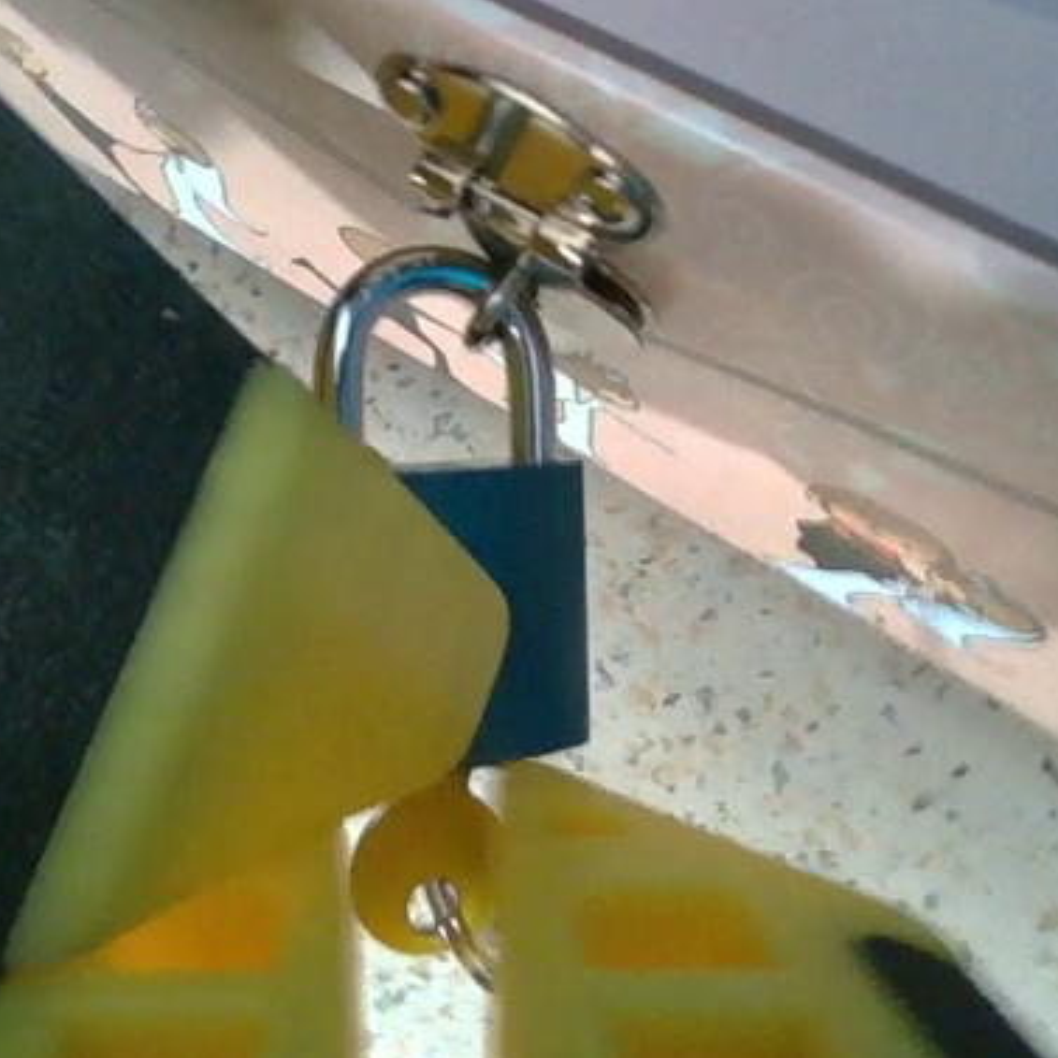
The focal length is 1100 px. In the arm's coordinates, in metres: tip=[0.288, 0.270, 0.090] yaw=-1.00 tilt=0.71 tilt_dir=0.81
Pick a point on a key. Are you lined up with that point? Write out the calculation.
Key: at (416, 862)
Spot straight below the gripper: (424, 820)
Error right in the image: about 0.000 m
Error up in the image: about -0.004 m
Image right, in the arm's axes = (cos(yaw), sin(yaw)) = (cos(-1.00), sin(-1.00)) = (0.540, -0.841)
Image up, in the arm's axes = (-sin(yaw), cos(yaw)) = (0.841, 0.540)
Move = error right * image right + error up * image up = 0.000 * (0.540, -0.841) + (-0.004) * (0.841, 0.540) = (-0.003, -0.002) m
Goal = tip + move = (0.288, 0.270) + (-0.003, -0.002) = (0.285, 0.268) m
Distance to move = sqrt((-0.003)^2 + (-0.002)^2) = 0.004 m
Lined up (within 0.02 m)? 0.004 < 0.02, so yes
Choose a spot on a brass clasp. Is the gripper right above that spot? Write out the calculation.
Brass clasp: at (514, 178)
Spot straight below the gripper: (424, 820)
Error right in the image: about 0.012 m
Error up in the image: about 0.048 m
Image right, in the arm's axes = (cos(yaw), sin(yaw)) = (cos(-1.00), sin(-1.00)) = (0.540, -0.841)
Image up, in the arm's axes = (-sin(yaw), cos(yaw)) = (0.841, 0.540)
Move = error right * image right + error up * image up = 0.012 * (0.540, -0.841) + 0.048 * (0.841, 0.540) = (0.047, 0.016) m
Goal = tip + move = (0.288, 0.270) + (0.047, 0.016) = (0.335, 0.286) m
Distance to move = sqrt(0.047^2 + 0.016^2) = 0.050 m
Lined up (within 0.02 m)? 0.050 >= 0.02, so no
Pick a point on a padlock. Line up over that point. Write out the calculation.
Padlock: at (520, 573)
Spot straight below the gripper: (424, 820)
Error right in the image: about 0.010 m
Error up in the image: about 0.020 m
Image right, in the arm's axes = (cos(yaw), sin(yaw)) = (cos(-1.00), sin(-1.00)) = (0.540, -0.841)
Image up, in the arm's axes = (-sin(yaw), cos(yaw)) = (0.841, 0.540)
Move = error right * image right + error up * image up = 0.010 * (0.540, -0.841) + 0.020 * (0.841, 0.540) = (0.022, 0.002) m
Goal = tip + move = (0.288, 0.270) + (0.022, 0.002) = (0.310, 0.272) m
Distance to move = sqrt(0.022^2 + 0.002^2) = 0.022 m
Lined up already (within 0.02 m)? 0.022 >= 0.02, so no
